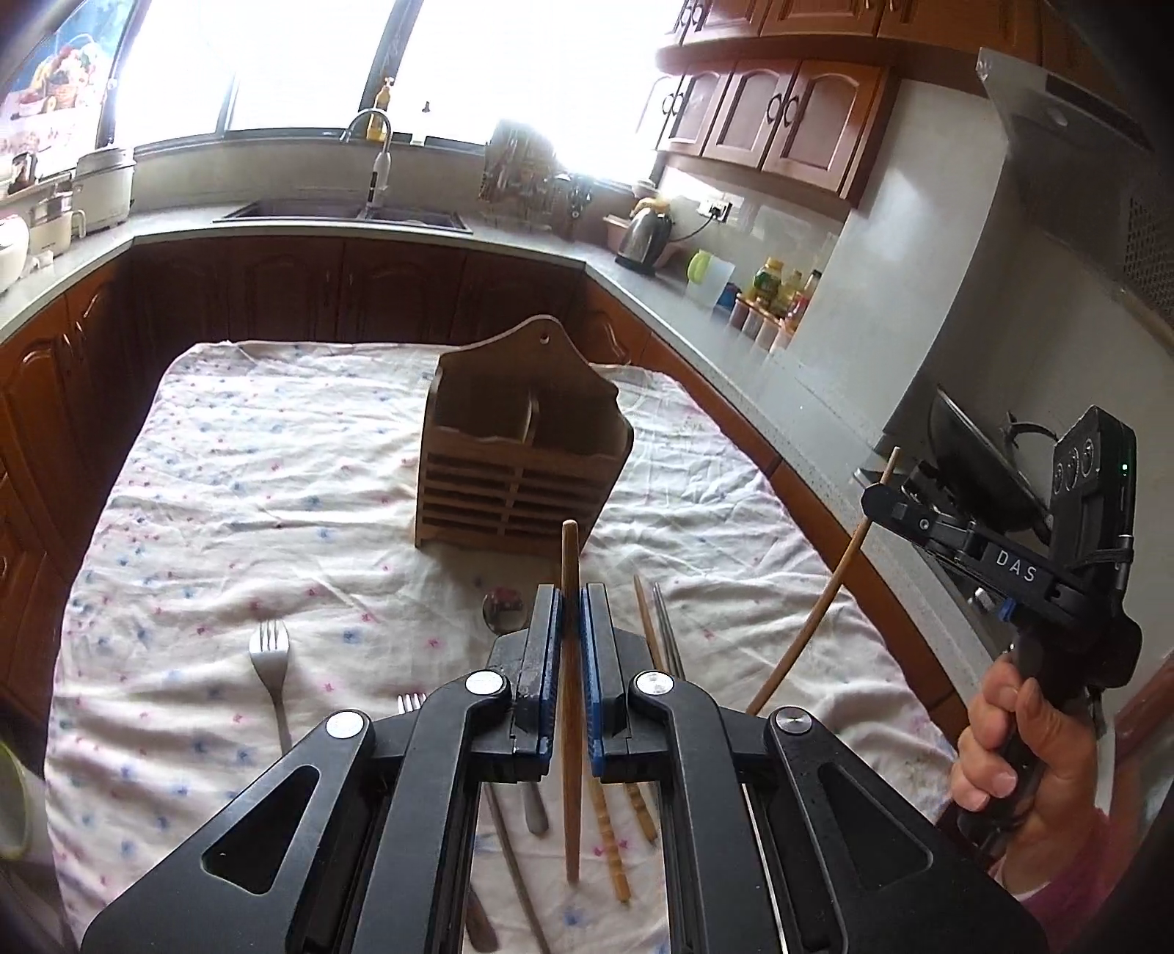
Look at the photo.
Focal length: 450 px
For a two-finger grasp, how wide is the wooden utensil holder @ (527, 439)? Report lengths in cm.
About 14.5 cm, judging by the image.
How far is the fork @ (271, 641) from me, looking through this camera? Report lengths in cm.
Maybe 24.4 cm.
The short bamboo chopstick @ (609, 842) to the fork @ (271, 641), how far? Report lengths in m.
I'd say 0.254 m.
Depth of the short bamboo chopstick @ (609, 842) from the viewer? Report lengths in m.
Somewhere near 0.213 m.
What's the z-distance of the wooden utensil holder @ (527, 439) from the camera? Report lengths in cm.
30.3 cm, roughly.
